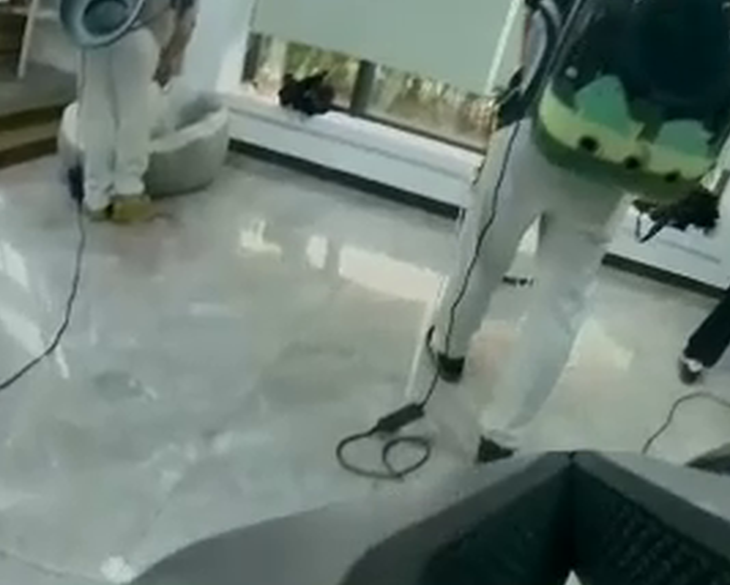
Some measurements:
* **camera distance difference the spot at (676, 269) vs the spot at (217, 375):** 0.8 m.
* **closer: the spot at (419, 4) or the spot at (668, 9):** The spot at (668, 9).
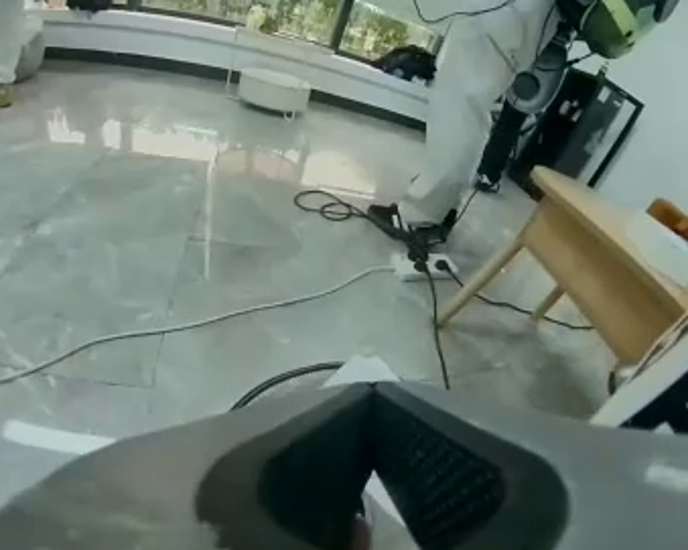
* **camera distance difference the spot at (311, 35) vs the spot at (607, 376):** 1.2 m.
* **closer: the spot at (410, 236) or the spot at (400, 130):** The spot at (410, 236).
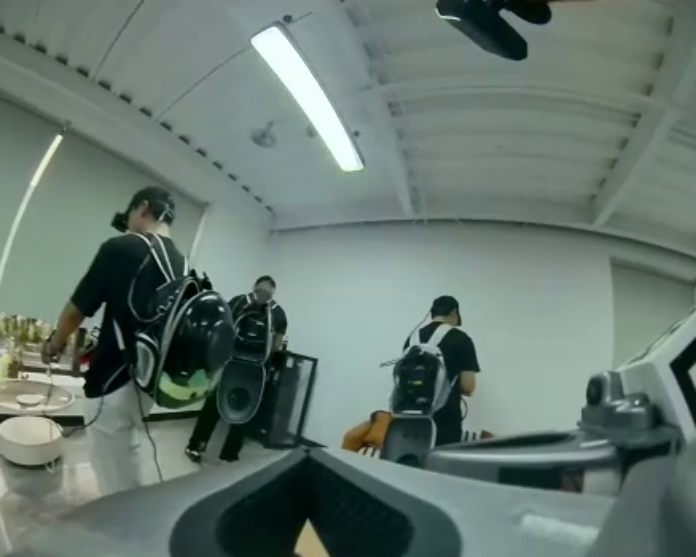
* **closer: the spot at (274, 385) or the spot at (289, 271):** The spot at (274, 385).
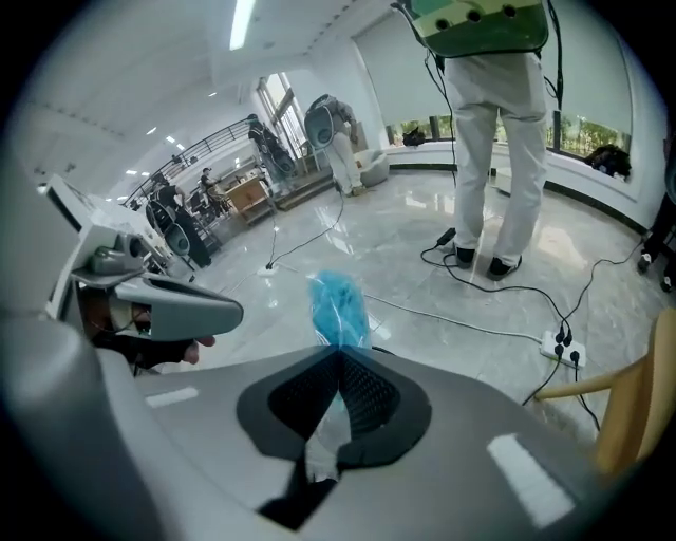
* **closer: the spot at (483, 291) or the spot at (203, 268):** The spot at (483, 291).
